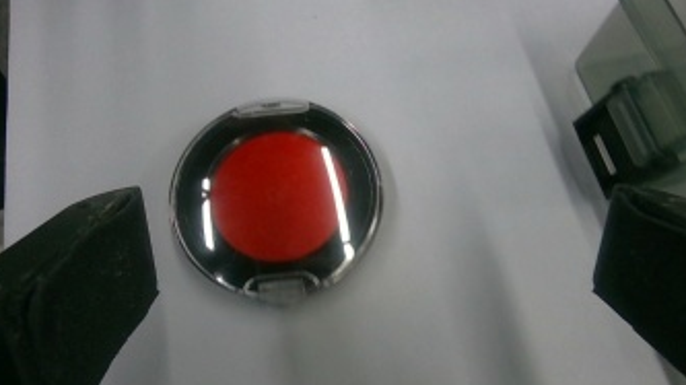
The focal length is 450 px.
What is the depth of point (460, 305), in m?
0.125
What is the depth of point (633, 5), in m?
0.117
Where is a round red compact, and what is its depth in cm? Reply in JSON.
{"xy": [277, 194], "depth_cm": 12.9}
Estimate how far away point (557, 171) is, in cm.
13.9
